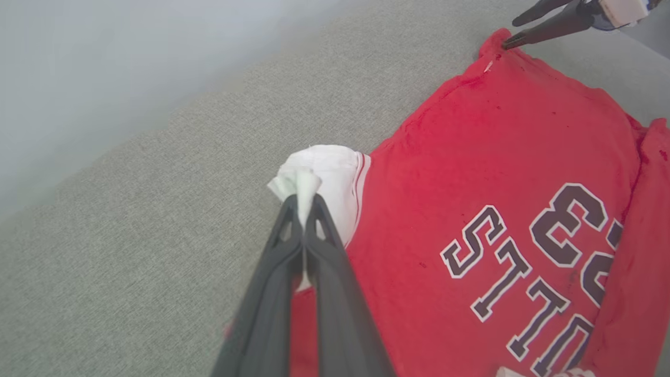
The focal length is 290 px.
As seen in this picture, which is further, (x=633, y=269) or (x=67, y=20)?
(x=67, y=20)

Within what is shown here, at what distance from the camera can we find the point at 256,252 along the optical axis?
22.0 cm

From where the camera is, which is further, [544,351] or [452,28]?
[452,28]

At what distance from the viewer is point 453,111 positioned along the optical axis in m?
0.295

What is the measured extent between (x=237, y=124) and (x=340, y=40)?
0.589ft

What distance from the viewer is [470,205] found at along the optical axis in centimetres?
24.8

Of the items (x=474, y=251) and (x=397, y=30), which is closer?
(x=474, y=251)

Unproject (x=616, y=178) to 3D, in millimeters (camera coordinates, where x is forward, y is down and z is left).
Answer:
(273, -9, -264)

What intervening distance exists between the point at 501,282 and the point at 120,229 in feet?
1.003

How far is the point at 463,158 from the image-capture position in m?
0.270

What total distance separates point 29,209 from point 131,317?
0.166m

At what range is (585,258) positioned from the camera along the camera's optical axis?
0.238 m

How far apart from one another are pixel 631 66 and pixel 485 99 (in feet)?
0.816

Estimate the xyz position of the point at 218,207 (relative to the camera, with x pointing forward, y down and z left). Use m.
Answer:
(0.238, 0.015, 0.098)

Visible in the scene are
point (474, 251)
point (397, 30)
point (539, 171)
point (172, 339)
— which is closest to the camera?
point (172, 339)

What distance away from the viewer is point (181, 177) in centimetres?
25.3

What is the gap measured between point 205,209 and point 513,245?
25.2 centimetres

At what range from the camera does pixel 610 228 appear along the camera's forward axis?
0.253 metres

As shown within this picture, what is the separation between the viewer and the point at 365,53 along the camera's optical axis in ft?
1.134

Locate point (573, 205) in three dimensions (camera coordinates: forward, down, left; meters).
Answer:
(0.257, 0.015, -0.208)

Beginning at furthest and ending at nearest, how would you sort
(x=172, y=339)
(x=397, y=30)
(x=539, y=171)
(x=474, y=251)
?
1. (x=397, y=30)
2. (x=539, y=171)
3. (x=474, y=251)
4. (x=172, y=339)

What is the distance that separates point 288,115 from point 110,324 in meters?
0.228

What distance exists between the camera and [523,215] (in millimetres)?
248
